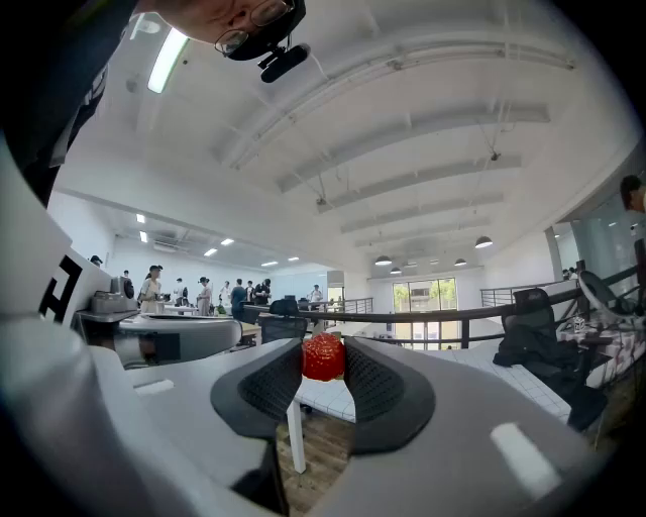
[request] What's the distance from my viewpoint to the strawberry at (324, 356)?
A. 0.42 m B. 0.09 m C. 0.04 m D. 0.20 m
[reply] B. 0.09 m
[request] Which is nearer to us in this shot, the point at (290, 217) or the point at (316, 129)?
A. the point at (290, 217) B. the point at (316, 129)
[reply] B. the point at (316, 129)
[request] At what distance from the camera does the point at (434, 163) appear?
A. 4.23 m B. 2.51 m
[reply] B. 2.51 m
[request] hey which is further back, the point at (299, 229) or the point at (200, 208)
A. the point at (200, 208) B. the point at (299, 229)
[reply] B. the point at (299, 229)
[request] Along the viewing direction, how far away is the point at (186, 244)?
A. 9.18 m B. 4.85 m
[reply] B. 4.85 m
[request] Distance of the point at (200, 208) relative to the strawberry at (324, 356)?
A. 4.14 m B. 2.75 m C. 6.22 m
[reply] B. 2.75 m
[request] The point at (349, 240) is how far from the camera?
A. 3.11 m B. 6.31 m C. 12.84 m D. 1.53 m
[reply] B. 6.31 m
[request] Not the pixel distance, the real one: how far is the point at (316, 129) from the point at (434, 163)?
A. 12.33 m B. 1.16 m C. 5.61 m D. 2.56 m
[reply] D. 2.56 m
